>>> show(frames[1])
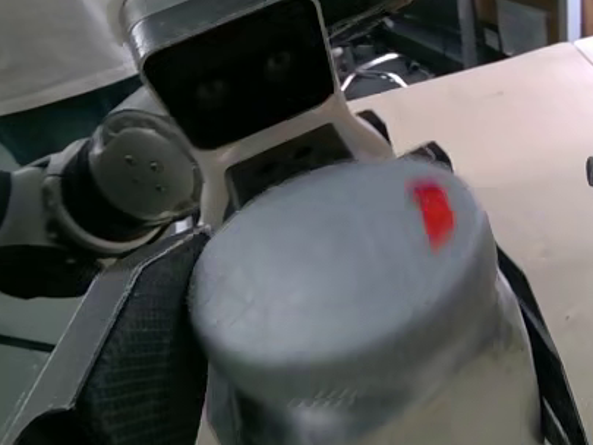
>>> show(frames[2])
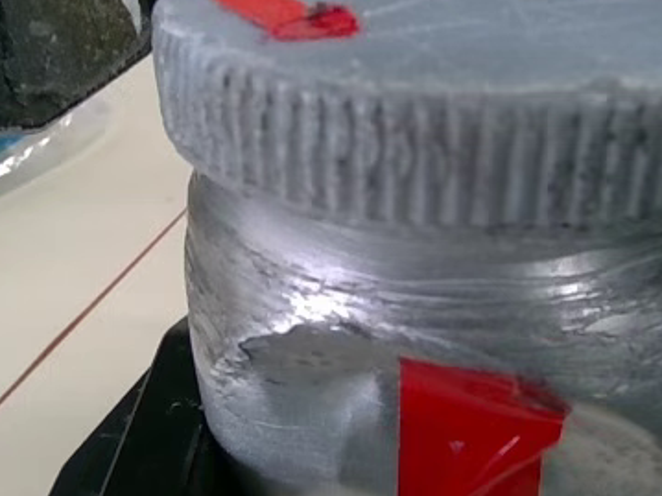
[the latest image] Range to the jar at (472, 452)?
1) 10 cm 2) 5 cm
2
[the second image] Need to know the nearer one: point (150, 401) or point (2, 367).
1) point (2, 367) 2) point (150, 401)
2
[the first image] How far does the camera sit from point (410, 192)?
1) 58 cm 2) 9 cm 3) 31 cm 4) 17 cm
2
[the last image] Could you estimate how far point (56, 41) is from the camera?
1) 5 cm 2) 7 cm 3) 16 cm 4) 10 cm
2
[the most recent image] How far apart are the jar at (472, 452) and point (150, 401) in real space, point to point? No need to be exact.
3 cm
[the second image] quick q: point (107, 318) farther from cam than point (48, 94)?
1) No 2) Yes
2
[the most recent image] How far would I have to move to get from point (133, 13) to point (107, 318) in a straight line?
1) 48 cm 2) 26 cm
2
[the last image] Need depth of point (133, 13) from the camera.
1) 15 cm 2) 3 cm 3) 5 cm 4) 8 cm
4
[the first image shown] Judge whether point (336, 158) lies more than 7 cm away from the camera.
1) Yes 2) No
1
